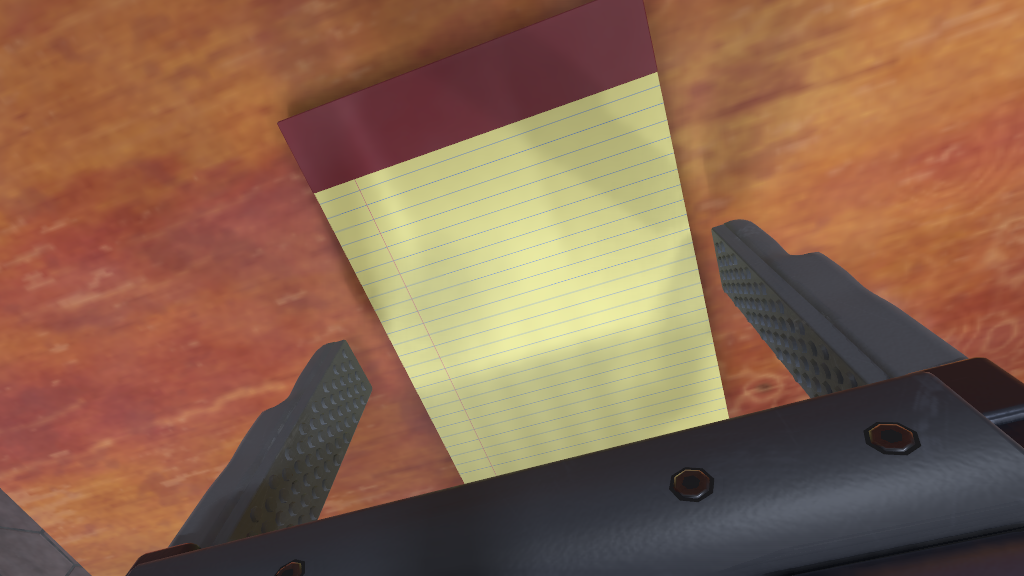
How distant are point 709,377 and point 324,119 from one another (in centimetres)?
15.1

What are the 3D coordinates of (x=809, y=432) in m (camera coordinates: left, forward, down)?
(-0.033, 0.058, 0.016)

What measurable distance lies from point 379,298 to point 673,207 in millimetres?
98

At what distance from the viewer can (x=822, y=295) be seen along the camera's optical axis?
99 millimetres

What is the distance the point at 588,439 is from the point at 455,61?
0.456 ft

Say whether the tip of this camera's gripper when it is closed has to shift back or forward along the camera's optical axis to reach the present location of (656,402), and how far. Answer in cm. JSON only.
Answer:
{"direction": "forward", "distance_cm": 3.5}

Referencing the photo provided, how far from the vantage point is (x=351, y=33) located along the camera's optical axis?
5.75 inches

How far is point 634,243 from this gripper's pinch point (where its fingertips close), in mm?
41

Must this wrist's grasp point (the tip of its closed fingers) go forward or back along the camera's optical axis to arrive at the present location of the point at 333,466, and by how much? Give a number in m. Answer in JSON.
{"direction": "back", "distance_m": 0.021}

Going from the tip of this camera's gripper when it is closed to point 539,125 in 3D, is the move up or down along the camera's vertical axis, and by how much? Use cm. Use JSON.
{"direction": "up", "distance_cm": 5.4}

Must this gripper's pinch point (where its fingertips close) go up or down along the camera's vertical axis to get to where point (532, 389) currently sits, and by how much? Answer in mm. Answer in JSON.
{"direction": "down", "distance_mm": 29}

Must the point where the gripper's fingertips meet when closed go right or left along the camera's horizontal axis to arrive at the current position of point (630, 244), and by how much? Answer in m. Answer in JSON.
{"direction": "right", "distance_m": 0.032}

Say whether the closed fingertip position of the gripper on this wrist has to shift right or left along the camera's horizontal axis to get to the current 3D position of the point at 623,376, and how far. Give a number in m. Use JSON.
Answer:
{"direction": "right", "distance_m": 0.035}

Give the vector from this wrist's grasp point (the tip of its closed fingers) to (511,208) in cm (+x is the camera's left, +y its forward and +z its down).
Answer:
(0.5, 0.4, -3.2)

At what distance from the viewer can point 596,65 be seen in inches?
5.55

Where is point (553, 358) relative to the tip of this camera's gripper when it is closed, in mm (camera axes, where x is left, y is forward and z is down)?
(-10, 27, 17)

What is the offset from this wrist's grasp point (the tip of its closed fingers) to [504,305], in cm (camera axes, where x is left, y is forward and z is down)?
(0.7, 1.8, -0.2)

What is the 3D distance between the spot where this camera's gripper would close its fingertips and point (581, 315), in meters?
0.027

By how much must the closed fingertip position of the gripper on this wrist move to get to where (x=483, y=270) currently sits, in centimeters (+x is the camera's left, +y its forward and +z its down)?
(1.4, 1.3, -1.3)

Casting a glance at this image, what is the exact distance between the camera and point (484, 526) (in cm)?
6.2
